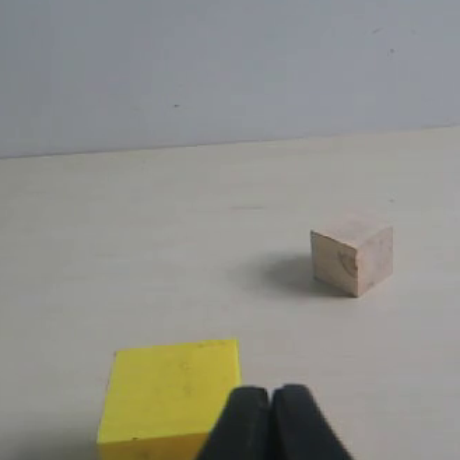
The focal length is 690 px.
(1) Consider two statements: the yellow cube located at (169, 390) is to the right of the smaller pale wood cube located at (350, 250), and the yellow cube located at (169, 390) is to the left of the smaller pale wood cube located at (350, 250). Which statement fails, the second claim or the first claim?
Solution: The first claim
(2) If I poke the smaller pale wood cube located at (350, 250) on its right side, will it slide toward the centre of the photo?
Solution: Yes
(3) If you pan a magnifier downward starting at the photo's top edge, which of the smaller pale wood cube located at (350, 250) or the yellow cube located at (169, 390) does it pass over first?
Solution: The smaller pale wood cube
